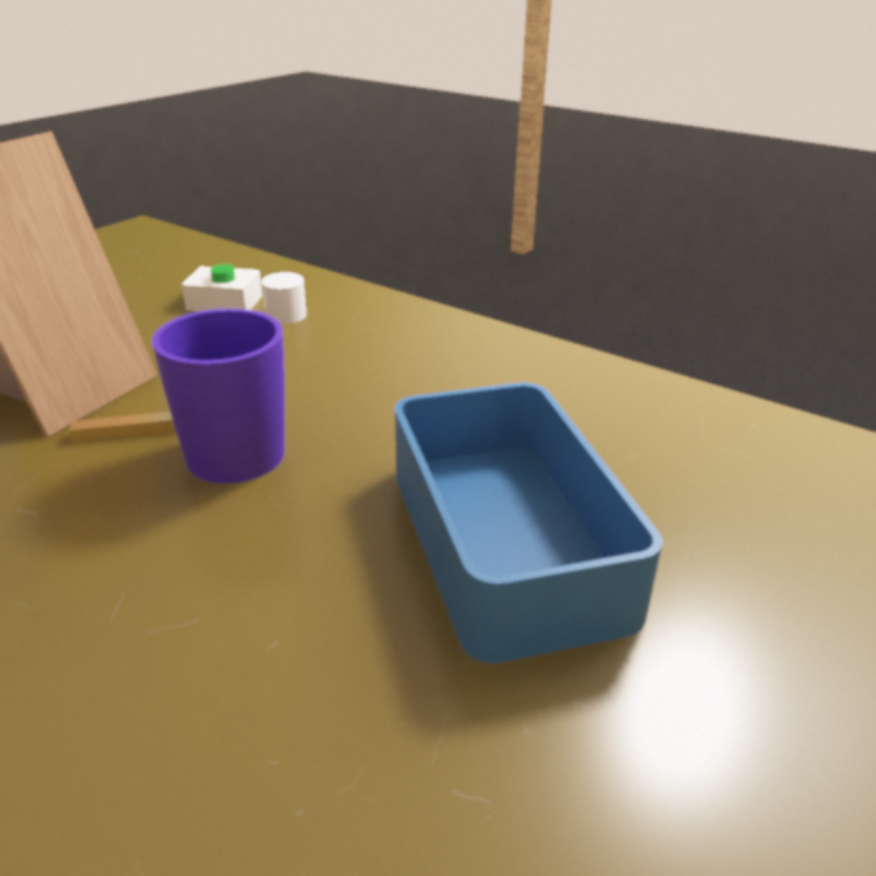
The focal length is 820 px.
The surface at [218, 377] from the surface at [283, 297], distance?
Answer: 12.0 in
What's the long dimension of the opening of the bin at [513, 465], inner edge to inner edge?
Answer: 8.0 in
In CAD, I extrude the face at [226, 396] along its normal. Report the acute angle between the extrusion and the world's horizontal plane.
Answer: 3 degrees
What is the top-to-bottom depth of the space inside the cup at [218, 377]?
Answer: 4.1 in
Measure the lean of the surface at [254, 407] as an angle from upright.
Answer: 4 degrees
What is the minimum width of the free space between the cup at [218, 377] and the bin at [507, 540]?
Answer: 3.5 in
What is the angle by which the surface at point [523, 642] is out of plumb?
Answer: 0 degrees
